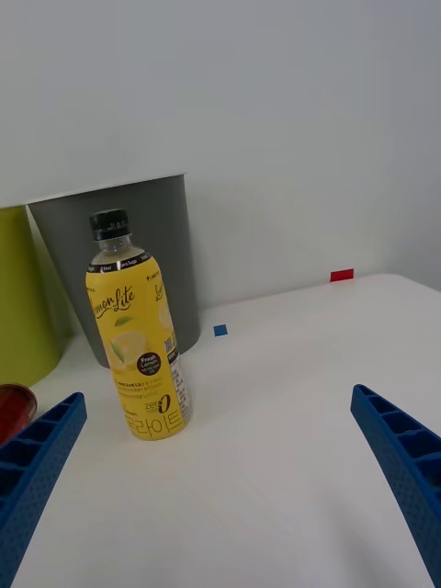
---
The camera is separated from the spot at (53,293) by 58.9 cm.
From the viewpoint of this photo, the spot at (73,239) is 40.0 cm away.
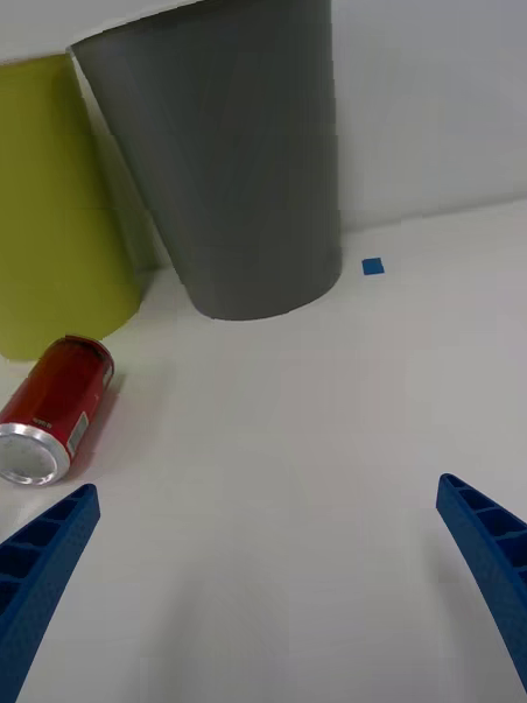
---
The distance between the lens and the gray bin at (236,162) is 32.8 cm.
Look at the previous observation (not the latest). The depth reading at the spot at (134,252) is 29.3 cm.
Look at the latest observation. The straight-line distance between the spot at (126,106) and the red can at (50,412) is 21.2 cm.
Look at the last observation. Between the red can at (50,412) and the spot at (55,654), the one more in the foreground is the spot at (55,654).
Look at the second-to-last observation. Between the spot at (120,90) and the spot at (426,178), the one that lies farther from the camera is the spot at (426,178).
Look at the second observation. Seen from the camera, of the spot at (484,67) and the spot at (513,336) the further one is the spot at (484,67).
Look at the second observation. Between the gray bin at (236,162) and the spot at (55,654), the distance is 30.7 cm.
